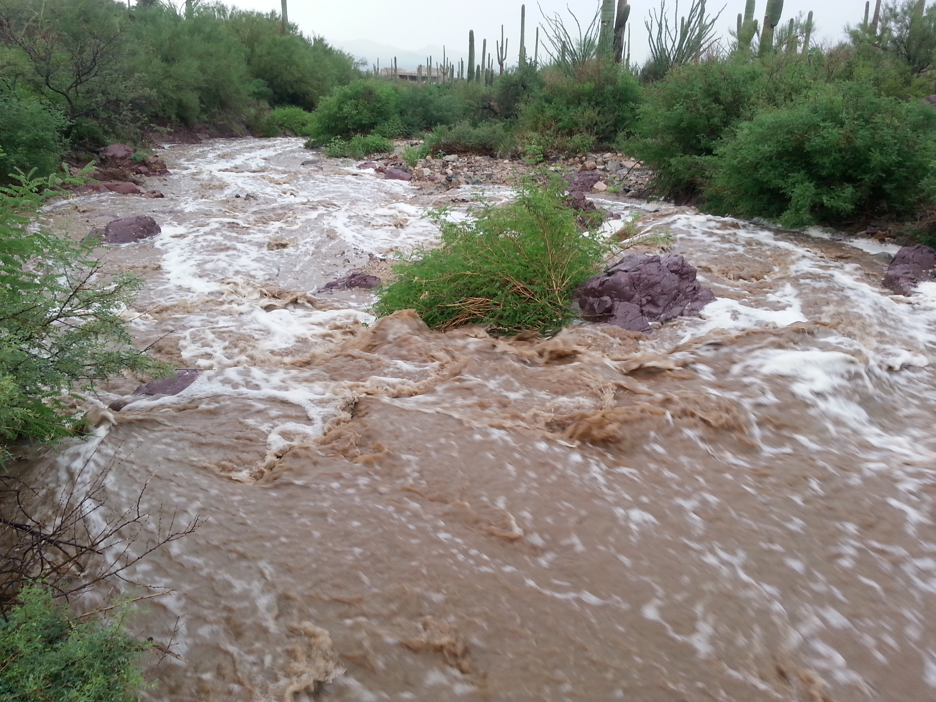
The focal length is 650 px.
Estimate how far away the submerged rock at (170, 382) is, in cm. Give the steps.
Edge pixels: (136, 394), (196, 369)
Real span ≈ 39.0 cm
Span in the image = √((196 - 136)² + (394 - 369)²) = 65 px
Distance from the camera = focal length · real span / span in the image = 650 · 39.0 / 65 = 390.0 cm
